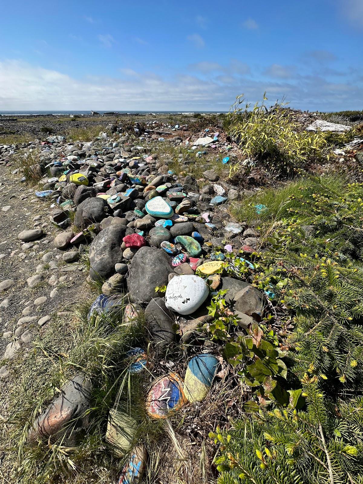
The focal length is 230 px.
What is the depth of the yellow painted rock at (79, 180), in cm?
413.7
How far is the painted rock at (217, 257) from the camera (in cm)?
249.6
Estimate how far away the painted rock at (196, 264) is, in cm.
245.1
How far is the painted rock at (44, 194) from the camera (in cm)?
438.3
